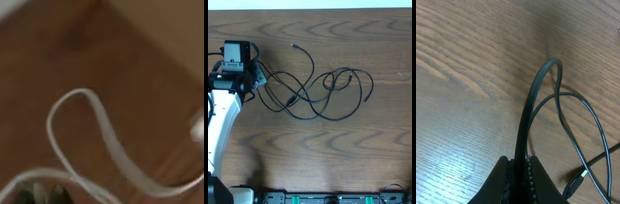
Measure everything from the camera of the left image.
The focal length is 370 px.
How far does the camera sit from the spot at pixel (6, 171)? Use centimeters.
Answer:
38.3
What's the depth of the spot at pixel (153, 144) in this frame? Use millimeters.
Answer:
407
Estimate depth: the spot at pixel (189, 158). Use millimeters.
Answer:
404
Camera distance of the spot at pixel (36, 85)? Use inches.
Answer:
16.7
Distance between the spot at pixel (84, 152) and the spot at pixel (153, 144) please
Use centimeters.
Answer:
7.3
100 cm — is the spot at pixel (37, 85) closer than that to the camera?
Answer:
Yes
